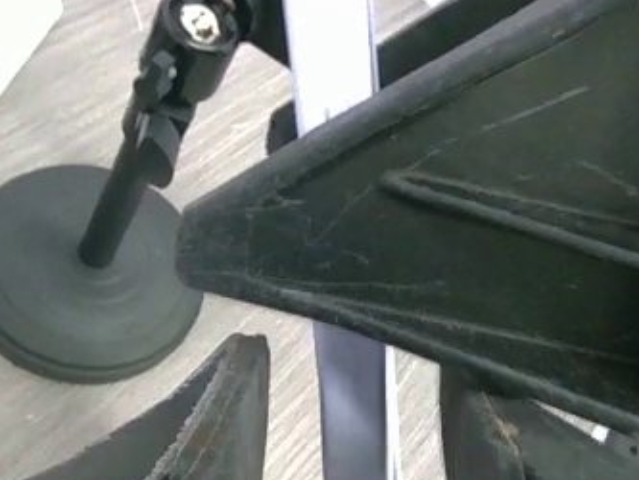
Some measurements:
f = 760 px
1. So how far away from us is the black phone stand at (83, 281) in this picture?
34.8cm
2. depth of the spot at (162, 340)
35.7cm
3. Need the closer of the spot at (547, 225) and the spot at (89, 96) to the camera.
The spot at (547, 225)
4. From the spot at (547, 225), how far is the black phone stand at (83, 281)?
28.2cm
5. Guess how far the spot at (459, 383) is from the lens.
11.8cm
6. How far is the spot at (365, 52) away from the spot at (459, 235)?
3.1cm
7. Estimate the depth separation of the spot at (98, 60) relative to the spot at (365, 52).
32.3cm
